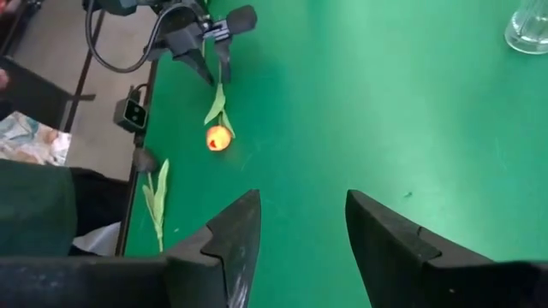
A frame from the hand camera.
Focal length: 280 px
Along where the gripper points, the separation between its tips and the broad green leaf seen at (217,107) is 36.4 centimeters.
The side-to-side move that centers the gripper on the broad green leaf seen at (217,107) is 11.1 centimeters left.
